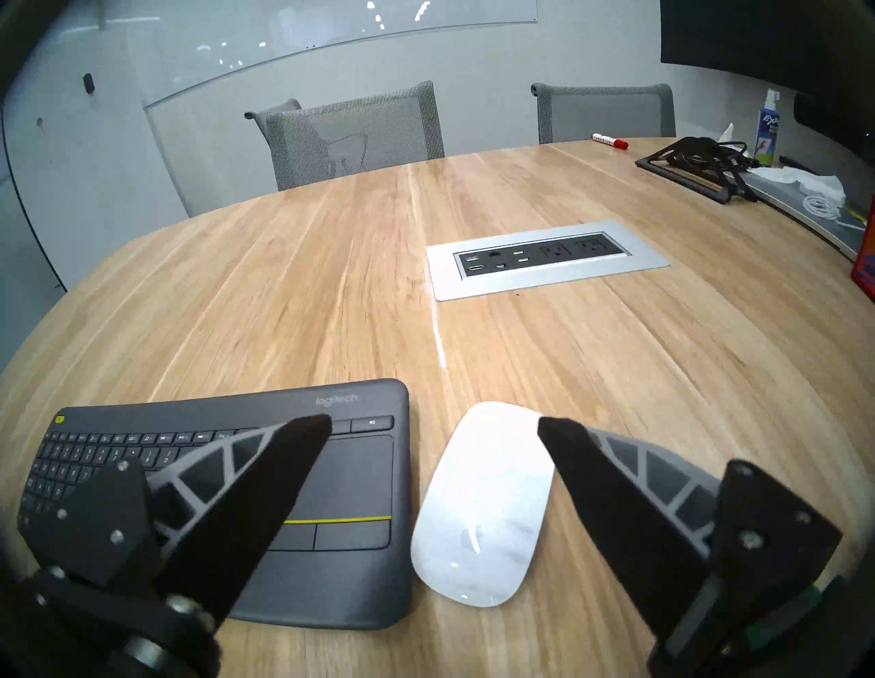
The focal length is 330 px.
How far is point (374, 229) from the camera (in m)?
0.48
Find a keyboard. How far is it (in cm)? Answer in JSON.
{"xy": [335, 568], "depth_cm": 14.3}
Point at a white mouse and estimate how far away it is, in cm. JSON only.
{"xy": [481, 514], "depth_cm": 15.2}
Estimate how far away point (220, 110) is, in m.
2.03
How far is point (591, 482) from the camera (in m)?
0.08
